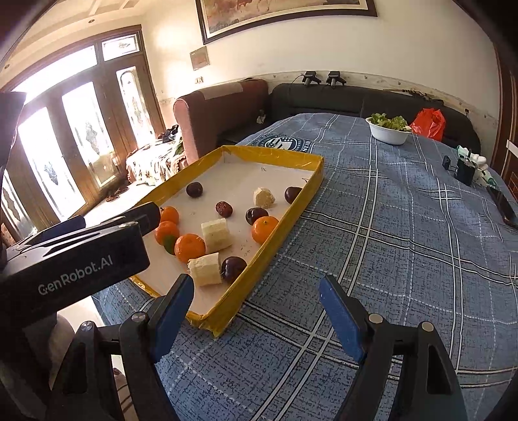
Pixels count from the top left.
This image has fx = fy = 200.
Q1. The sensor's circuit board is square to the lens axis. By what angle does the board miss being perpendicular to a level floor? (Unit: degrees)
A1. 37

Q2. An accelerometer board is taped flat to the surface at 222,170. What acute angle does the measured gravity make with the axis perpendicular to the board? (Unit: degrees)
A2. 6

